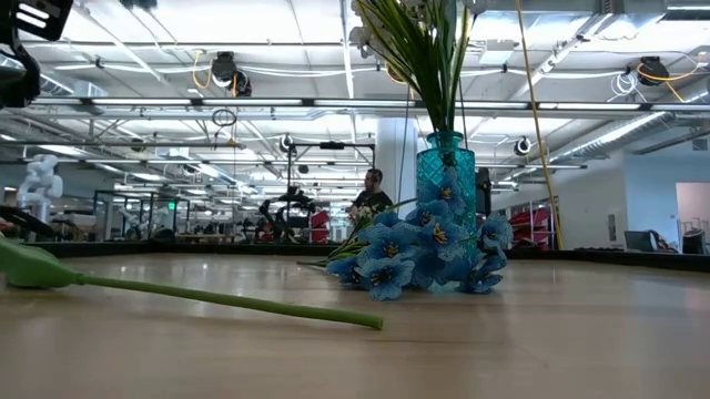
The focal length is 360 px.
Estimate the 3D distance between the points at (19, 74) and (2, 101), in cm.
5.6
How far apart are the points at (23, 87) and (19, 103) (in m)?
0.03
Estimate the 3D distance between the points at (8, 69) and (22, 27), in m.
0.32
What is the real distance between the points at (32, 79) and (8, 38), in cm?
6.5
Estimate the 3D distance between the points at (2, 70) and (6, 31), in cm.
6.4
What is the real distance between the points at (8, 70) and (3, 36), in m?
0.05
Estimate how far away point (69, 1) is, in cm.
34.1
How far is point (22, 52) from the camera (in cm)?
55.1
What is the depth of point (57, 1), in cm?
34.3
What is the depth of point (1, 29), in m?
0.51
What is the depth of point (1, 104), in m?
0.52
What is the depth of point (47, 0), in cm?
33.4
